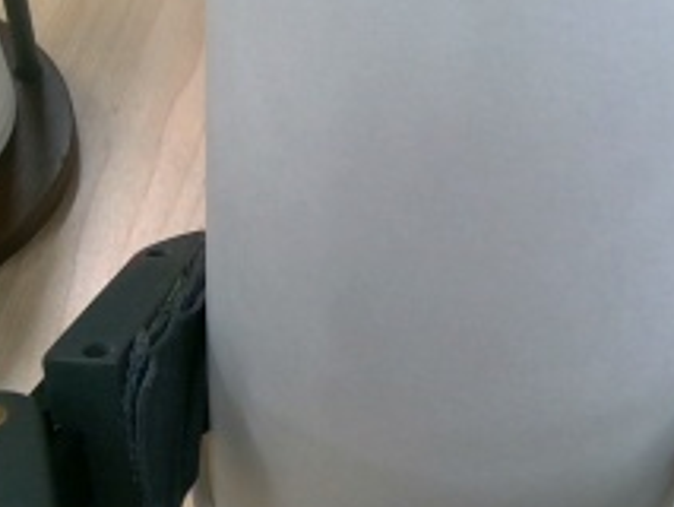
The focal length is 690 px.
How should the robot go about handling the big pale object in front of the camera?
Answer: It should grip it gently and evenly from both sides, then lift slowly to keep it steady.
What is the depth value of the spot at 460,207? Tell me briefly.
Answer: I'd say 57 millimeters.
Tell me how far it is between the spot at pixel 169,353 and the spot at 460,207. Tell me briefly.
Answer: My estimate is 38 millimeters.
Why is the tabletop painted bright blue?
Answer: It isn't blue; it's light wood-coloured.
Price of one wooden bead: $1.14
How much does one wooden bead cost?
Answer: One wooden bead costs $1.14.
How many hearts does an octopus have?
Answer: An octopus has three hearts.
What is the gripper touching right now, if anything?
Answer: The dark gripper finger appears to be up against a large, smooth, pale grey object.
